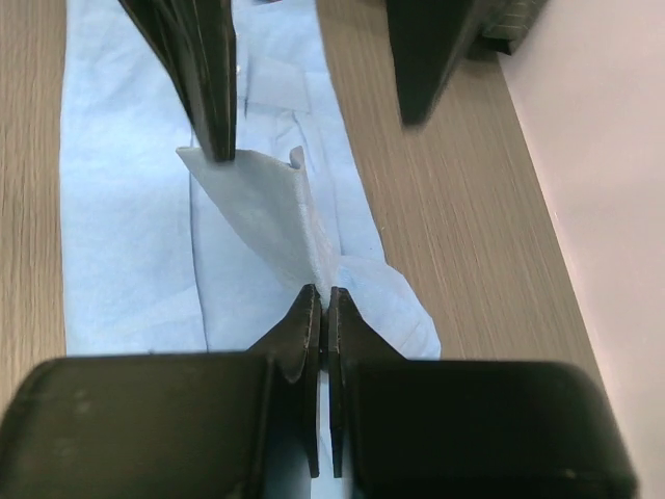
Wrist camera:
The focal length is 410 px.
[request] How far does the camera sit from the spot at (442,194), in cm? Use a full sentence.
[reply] The camera sees the spot at (442,194) at a depth of 46 centimetres.
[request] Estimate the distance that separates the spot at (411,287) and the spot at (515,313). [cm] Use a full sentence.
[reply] The segment joining the spot at (411,287) and the spot at (515,313) has a length of 14 centimetres.
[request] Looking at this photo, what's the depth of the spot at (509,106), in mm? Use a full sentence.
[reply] The camera is separated from the spot at (509,106) by 567 millimetres.
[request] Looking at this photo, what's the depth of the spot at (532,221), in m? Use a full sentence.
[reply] The spot at (532,221) sits 0.51 metres from the camera.
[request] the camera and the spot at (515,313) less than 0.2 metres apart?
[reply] No
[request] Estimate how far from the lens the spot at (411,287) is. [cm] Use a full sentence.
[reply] From where the picture was taken, the spot at (411,287) is about 40 centimetres away.
